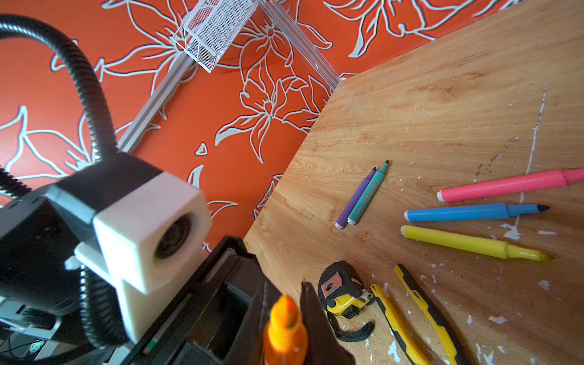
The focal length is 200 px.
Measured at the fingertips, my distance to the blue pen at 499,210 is 244 millimeters.
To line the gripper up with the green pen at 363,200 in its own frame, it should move 138 millimeters to the right and 104 millimeters down.
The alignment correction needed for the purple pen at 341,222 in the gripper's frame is 104 millimeters to the right and 144 millimeters down.
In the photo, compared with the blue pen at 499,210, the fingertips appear lower.
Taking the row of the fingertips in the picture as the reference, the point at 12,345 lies below it.
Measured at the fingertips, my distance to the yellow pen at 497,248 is 222 millimeters.
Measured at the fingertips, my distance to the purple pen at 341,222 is 288 millimeters.
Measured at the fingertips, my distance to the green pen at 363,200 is 288 millimeters.
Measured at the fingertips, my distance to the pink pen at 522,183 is 266 millimeters.
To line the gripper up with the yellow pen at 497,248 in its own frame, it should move 201 millimeters to the right and 55 millimeters down.
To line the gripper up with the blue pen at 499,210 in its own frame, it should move 218 millimeters to the right and 33 millimeters down.
